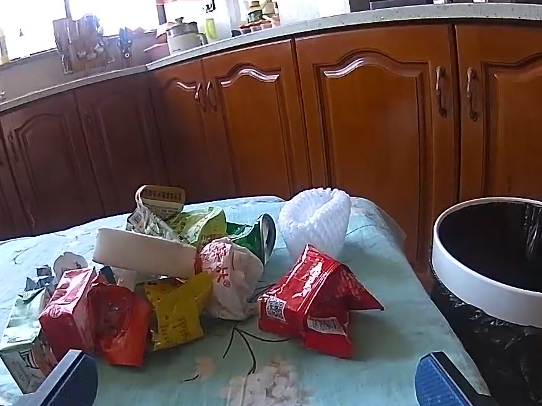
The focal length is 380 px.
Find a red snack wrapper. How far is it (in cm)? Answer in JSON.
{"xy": [310, 303], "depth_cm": 24.1}
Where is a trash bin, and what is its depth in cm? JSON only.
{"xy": [529, 275], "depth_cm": 35.5}
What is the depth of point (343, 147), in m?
0.949
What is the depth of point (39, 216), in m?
1.416
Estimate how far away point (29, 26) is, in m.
1.551
